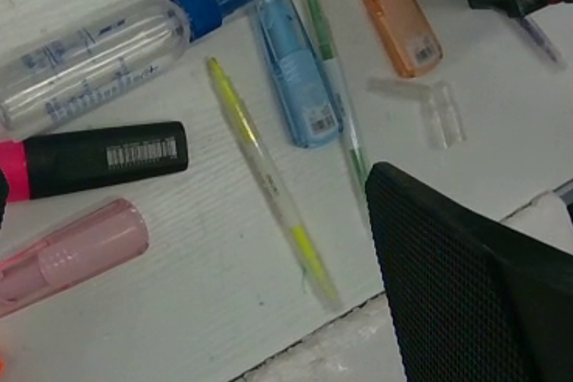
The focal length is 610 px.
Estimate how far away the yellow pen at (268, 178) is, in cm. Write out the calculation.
Physical span ≈ 14.5 cm
Opposite edges: (208, 60), (336, 309)
Span in the image = sqrt((336 - 208)^2 + (309 - 60)^2) = 280 px
Depth = focal length * physical span / span in the image = 610 * 14.5 / 280 = 31.6 cm
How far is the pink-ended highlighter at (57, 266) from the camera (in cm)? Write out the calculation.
Physical span ≈ 2.4 cm
Opposite edges: (43, 236), (67, 287)
Span in the image = sqrt((67 - 43)^2 + (287 - 236)^2) = 56 px
Depth = focal length * physical span / span in the image = 610 * 2.4 / 56 = 26.1 cm
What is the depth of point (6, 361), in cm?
26.8
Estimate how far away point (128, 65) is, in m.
0.26
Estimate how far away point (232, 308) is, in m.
0.30
